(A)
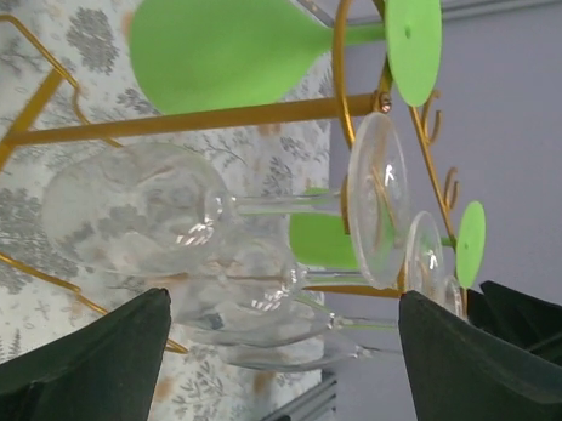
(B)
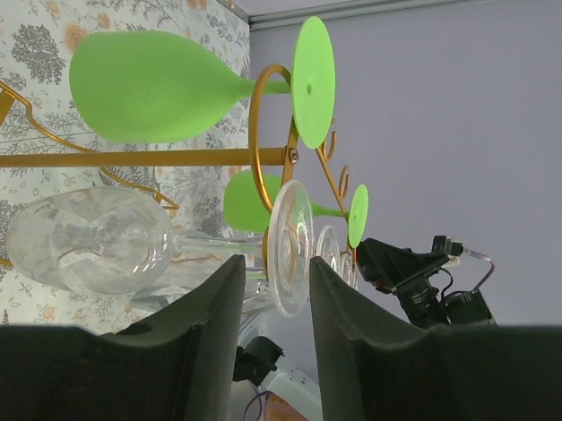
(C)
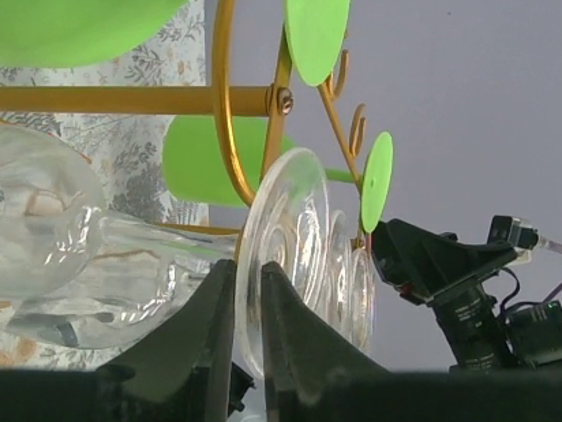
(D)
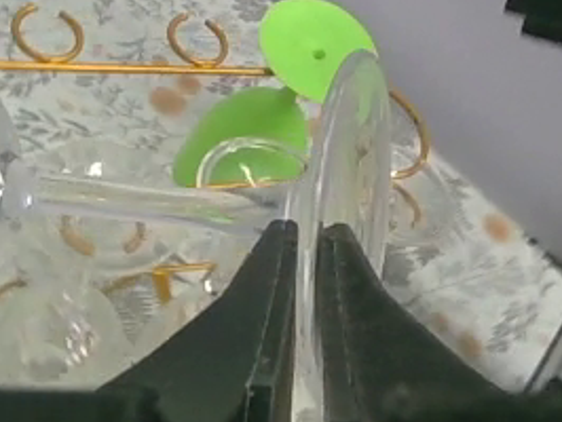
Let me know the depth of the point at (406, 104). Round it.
104cm

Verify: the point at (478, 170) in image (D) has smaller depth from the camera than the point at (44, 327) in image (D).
No

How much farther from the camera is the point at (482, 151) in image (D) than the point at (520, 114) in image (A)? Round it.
20cm

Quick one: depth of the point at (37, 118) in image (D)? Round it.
79cm

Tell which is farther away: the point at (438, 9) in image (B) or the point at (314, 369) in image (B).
The point at (314, 369) in image (B)

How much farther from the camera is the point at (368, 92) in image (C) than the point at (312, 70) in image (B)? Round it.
66cm

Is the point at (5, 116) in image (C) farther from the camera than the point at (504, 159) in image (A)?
No

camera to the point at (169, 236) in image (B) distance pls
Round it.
21cm

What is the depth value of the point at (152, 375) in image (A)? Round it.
13cm

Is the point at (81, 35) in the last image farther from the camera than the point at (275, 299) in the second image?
Yes

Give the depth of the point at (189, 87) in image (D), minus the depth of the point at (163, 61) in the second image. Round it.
67cm

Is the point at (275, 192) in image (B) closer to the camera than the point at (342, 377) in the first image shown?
Yes

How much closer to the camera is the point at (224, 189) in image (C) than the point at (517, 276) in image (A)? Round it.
40cm

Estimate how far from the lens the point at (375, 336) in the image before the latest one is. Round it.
99cm

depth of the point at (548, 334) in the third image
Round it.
55cm

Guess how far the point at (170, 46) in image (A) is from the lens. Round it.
28cm

